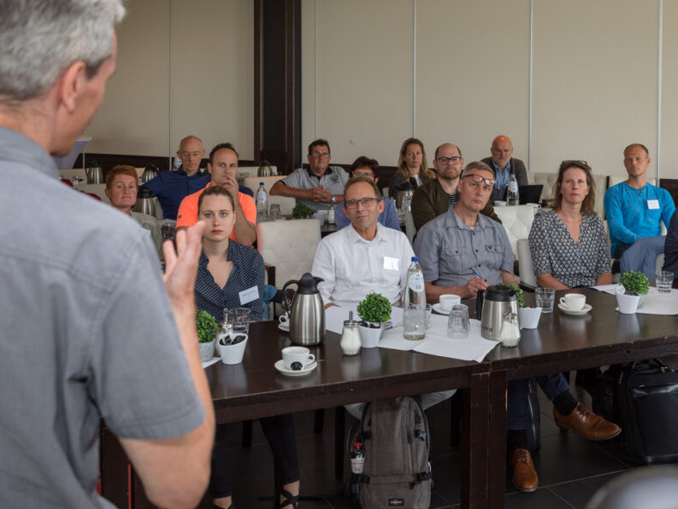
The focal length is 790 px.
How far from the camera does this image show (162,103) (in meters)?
10.5

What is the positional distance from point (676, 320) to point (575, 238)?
115 cm

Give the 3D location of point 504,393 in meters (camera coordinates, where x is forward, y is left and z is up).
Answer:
(2.58, -0.54, -0.46)

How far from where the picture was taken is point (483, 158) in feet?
27.6

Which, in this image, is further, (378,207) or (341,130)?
(341,130)

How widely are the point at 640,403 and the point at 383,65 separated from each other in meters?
6.37

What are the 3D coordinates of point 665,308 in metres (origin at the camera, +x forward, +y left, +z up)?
(3.31, -1.38, -0.23)

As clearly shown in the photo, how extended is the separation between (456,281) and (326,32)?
586cm

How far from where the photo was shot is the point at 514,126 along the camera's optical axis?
27.9 ft

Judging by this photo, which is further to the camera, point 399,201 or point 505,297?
point 399,201

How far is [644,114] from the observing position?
310 inches

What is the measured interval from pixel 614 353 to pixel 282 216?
12.9 feet

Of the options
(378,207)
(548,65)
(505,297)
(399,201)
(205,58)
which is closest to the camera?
(505,297)

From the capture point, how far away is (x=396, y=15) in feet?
29.1

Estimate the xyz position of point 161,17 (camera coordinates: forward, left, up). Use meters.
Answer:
(10.27, 2.29, 3.07)

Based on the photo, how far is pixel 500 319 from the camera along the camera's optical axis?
2.76 meters

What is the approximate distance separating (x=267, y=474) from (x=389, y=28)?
261 inches

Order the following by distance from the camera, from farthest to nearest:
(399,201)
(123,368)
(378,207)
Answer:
(399,201) > (378,207) > (123,368)

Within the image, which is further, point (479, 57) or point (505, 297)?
point (479, 57)

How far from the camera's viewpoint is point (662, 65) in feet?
25.4

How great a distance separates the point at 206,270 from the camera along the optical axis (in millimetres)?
3319

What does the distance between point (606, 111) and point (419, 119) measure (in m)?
2.05

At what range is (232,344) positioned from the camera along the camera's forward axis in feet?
8.20
